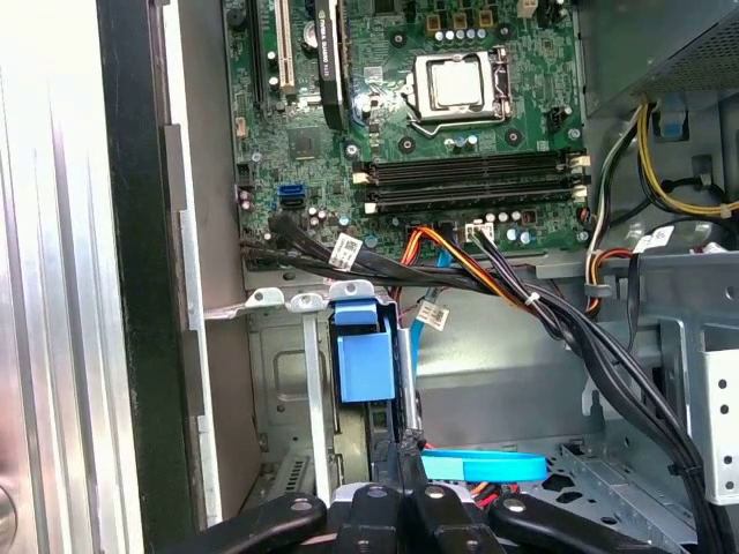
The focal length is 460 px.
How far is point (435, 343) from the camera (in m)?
0.337
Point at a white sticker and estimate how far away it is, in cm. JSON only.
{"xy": [348, 247], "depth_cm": 24.9}
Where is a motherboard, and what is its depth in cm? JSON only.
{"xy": [390, 115], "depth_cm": 31.7}
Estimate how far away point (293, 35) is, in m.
0.313
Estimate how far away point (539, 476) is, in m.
0.190
